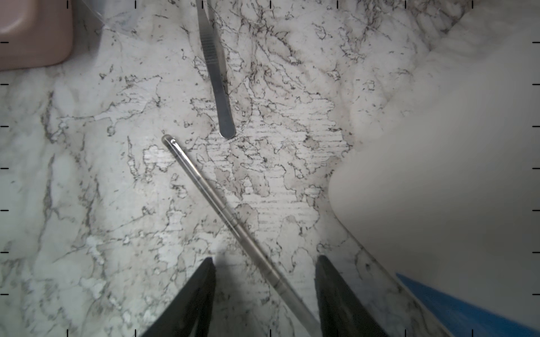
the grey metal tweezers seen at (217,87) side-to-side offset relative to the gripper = 3 centimetres to the left
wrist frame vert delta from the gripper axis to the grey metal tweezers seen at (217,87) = 7 centimetres up
